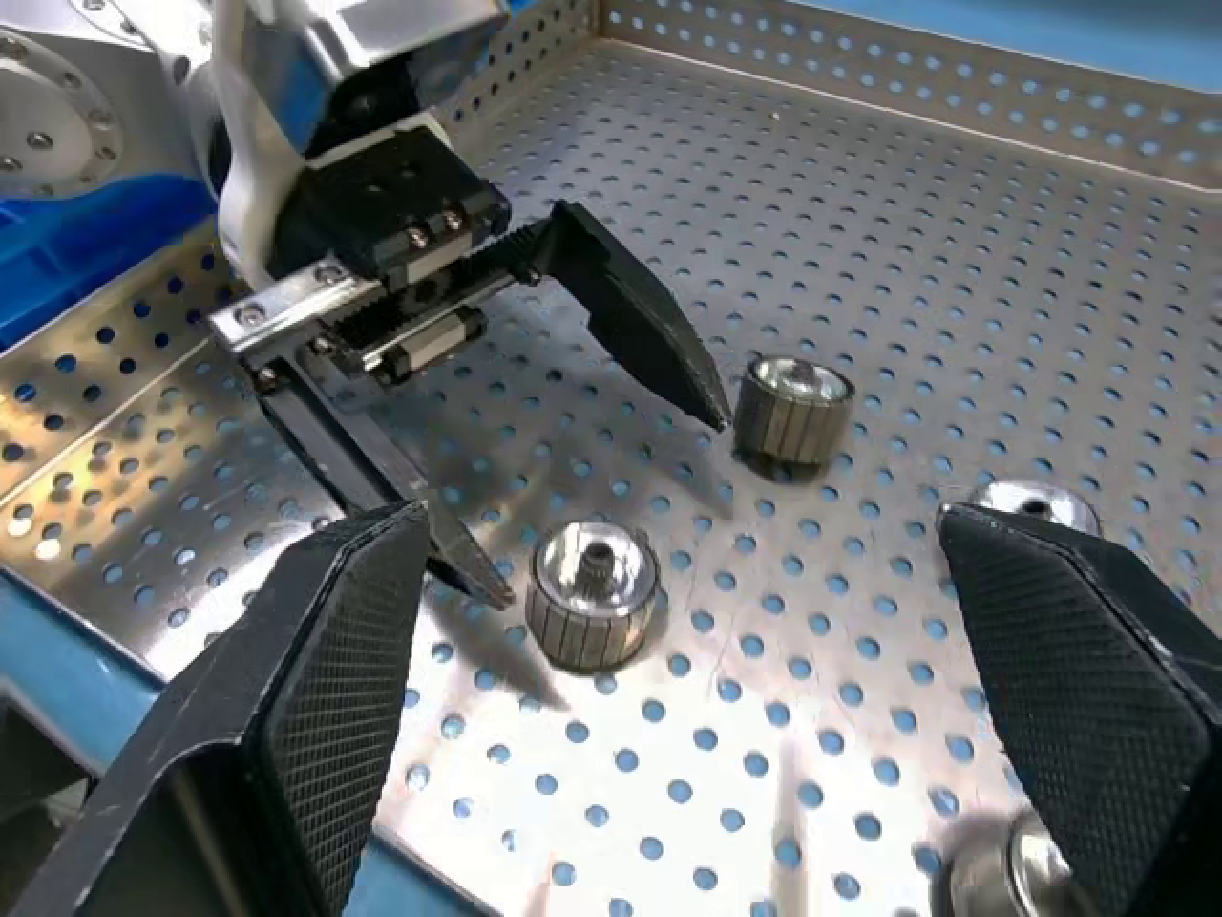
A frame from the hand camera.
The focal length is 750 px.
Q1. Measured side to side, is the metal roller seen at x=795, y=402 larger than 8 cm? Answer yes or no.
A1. no

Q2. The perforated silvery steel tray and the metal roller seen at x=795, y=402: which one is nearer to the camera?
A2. perforated silvery steel tray

